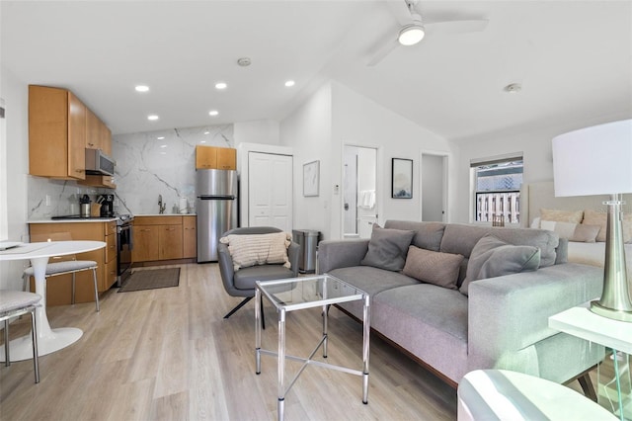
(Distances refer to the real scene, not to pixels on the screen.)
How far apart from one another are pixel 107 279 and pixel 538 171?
19.3 feet

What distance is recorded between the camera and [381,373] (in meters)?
1.78

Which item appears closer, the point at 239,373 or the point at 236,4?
the point at 239,373

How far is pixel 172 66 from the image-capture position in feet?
9.50

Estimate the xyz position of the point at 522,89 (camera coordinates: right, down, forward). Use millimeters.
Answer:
(2467, -1442, 3361)

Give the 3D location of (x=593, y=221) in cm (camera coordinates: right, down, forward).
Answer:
(326, 13, 330)

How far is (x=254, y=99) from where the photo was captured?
172 inches

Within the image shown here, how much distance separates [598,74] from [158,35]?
14.0 ft

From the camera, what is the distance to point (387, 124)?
4520mm

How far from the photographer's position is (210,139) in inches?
221

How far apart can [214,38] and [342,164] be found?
2.18 metres

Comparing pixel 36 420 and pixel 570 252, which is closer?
pixel 36 420

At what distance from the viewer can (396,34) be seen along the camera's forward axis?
2879 mm

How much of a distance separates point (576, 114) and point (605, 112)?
26 cm

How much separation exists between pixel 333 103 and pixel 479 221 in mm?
3366

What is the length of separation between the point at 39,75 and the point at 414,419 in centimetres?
400

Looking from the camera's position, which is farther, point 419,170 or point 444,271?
point 419,170

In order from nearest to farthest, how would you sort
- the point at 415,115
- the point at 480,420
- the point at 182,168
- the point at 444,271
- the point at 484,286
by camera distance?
the point at 480,420 < the point at 484,286 < the point at 444,271 < the point at 415,115 < the point at 182,168

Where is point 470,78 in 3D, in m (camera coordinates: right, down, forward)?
(1.87, -1.59, 3.41)

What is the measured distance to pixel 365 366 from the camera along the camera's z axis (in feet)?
4.99

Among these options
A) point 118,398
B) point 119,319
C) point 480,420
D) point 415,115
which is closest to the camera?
point 480,420

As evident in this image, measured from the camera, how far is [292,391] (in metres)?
1.60

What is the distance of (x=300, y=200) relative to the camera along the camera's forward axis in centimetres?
500
